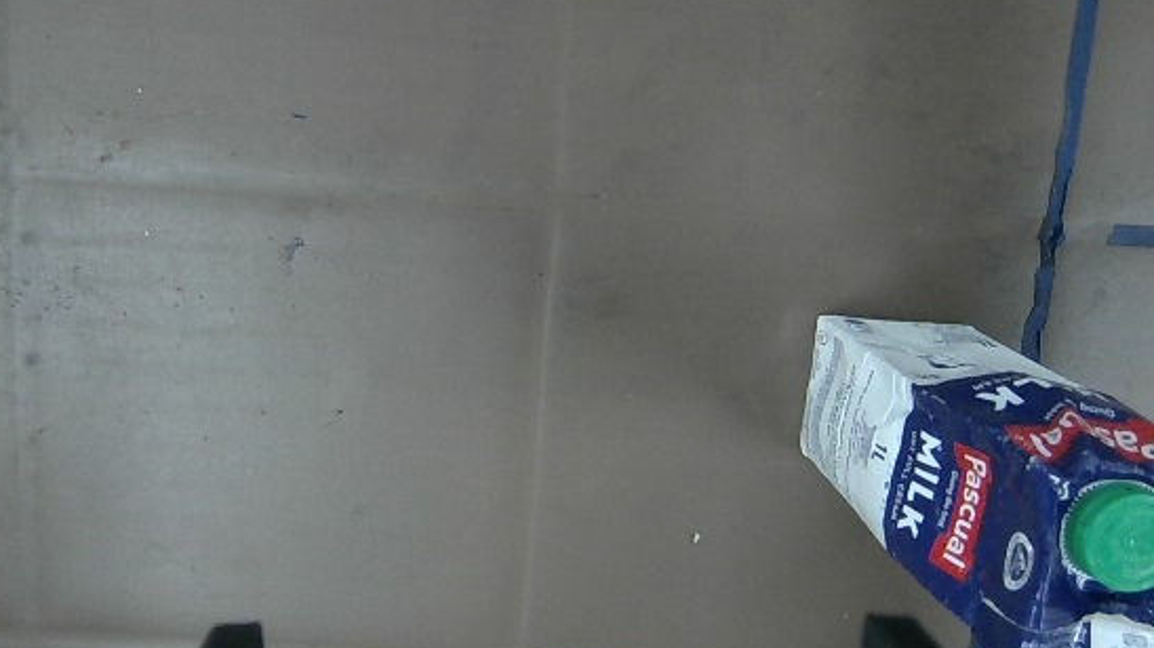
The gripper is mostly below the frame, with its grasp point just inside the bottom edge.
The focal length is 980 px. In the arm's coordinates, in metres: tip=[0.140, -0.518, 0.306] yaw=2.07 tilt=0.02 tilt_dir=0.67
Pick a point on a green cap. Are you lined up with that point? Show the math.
Green cap: at (1108, 522)
Spot straight below the gripper: (512, 332)
Error right in the image ≈ 0.166 m
Error up in the image ≈ -0.027 m
Image right, in the arm's axes = (cos(yaw), sin(yaw)) = (cos(2.07), sin(2.07)) = (-0.479, 0.878)
Image up, in the arm's axes = (-sin(yaw), cos(yaw)) = (-0.878, -0.479)
Move = error right · image right + error up · image up = 0.166 · (-0.479, 0.878) + (-0.027) · (-0.878, -0.479) = (-0.056, 0.159) m
Target = tip + move = (0.140, -0.518) + (-0.056, 0.159) = (0.084, -0.359) m
Length of the move = √((-0.056)² + 0.159²) = 0.169 m
Lined up (within 0.02 m)? 0.169 ≥ 0.02, so no
